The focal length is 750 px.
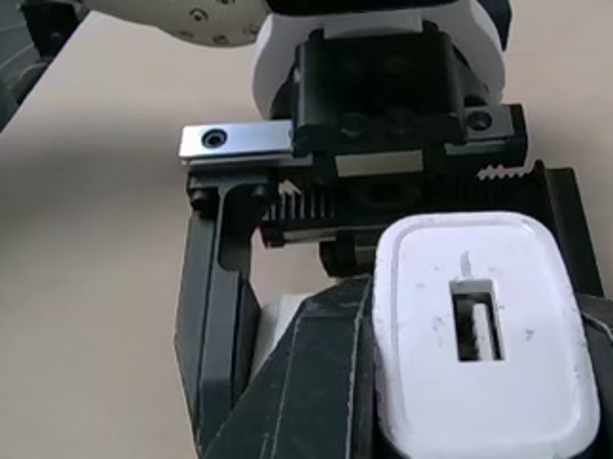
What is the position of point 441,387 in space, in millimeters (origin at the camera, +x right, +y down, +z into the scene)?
(13, 16, 73)

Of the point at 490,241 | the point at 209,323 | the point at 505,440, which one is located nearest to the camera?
the point at 505,440

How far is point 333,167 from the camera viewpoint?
16.5 centimetres

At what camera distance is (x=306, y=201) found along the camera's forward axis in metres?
0.173

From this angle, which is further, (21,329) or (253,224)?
(21,329)

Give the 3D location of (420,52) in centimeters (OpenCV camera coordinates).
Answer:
(2.6, -4.0, 16.7)

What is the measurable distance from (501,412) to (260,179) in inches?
4.10

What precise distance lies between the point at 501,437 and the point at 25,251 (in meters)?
0.226

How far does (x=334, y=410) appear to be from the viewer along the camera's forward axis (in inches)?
2.62

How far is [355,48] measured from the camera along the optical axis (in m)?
0.168

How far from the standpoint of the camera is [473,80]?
191 millimetres

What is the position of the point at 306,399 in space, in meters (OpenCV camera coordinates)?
(0.000, 0.015, 0.069)

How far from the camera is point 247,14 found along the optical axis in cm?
24.1

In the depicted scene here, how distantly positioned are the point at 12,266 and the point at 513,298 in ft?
0.699

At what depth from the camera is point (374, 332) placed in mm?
81

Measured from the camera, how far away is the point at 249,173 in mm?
167

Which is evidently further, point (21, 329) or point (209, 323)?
point (21, 329)

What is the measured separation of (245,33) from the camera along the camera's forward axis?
25.1 centimetres

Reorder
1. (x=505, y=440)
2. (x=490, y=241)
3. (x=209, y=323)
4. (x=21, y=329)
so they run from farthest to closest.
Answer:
(x=21, y=329)
(x=209, y=323)
(x=490, y=241)
(x=505, y=440)

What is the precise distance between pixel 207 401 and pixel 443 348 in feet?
0.229

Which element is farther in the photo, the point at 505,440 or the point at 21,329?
the point at 21,329
